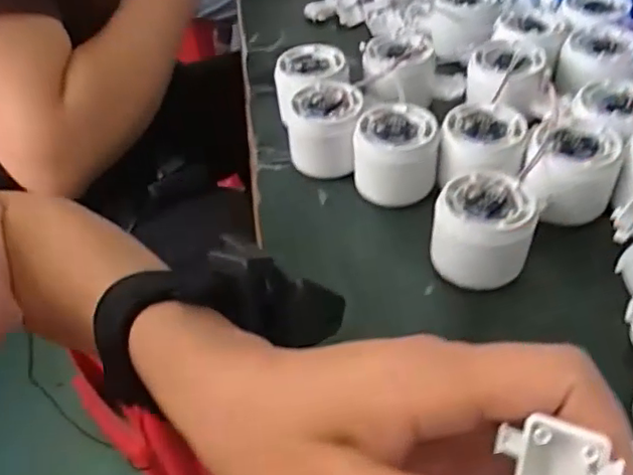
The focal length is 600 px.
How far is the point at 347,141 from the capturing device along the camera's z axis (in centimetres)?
42.7

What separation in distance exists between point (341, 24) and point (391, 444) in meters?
0.54

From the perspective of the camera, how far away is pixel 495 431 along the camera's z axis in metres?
0.16

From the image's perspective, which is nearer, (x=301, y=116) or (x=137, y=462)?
(x=301, y=116)

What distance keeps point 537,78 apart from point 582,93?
0.127 ft

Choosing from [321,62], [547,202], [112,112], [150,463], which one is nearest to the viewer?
[547,202]

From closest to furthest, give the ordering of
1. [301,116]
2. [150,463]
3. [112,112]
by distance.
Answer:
[301,116], [112,112], [150,463]

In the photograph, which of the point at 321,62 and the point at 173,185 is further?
the point at 173,185

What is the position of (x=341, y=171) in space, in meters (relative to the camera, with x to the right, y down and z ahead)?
(0.019, -0.048, 0.451)

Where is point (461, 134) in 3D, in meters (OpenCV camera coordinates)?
(0.097, -0.068, 0.406)

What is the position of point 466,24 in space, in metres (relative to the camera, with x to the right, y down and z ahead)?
(0.128, -0.180, 0.521)

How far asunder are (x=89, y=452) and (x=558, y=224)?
35.71 inches

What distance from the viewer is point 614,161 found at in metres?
0.37

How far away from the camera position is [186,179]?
66.7cm

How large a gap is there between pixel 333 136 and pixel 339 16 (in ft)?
0.82

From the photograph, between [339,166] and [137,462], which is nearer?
[339,166]

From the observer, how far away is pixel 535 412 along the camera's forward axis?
5.91 inches

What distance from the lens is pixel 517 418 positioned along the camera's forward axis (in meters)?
0.15

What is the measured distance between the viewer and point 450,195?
362 mm

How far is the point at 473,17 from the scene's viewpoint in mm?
532

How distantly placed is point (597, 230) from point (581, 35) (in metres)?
0.18

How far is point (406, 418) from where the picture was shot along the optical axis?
5.90 inches

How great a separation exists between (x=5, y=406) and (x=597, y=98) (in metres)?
0.99
